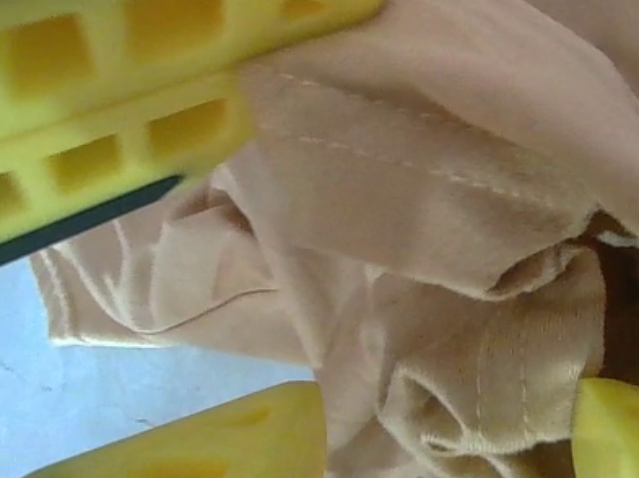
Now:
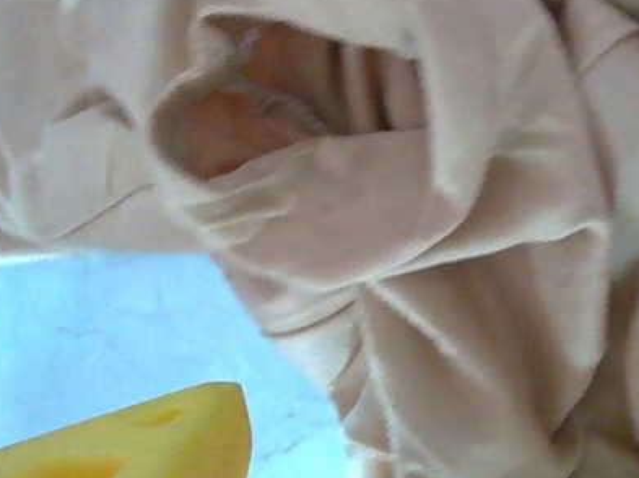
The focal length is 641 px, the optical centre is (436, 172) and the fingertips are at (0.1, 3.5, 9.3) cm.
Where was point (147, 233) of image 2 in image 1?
[243, 336]
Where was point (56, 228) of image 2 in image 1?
[157, 321]
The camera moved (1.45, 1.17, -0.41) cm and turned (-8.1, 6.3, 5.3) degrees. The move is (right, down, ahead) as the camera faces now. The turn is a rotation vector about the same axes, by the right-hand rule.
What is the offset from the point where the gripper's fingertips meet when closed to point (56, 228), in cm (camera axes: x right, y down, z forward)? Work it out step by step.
In image 1: (157, 321)
Lens distortion: small
Without the rotation = (157, 321) rotated by (8.1, -6.3, -5.3) degrees = (89, 262)
Disparity in y = 262 - 228 = 34 px
Pixels from centre = 262 - 172 = 90 px
Depth = (focal length * move down - pixels from centre * move ahead) / disparity = (641 * 1.17 - 90 * (-0.41)) / 34 = (749.97 - (-36.9)) / 34 = 786.87 / 34 = 23.1 cm
Right of the camera ~ -13.9 cm
Down from the camera ~ 2.0 cm
From the fingertips = (right, down, depth) - fingertips = (-13.9, 2.0, 23.1) - (0.1, 3.5, 9.3) = (-14.0, -1.5, 13.8) cm
Would the fingertips close on that exact spot? no
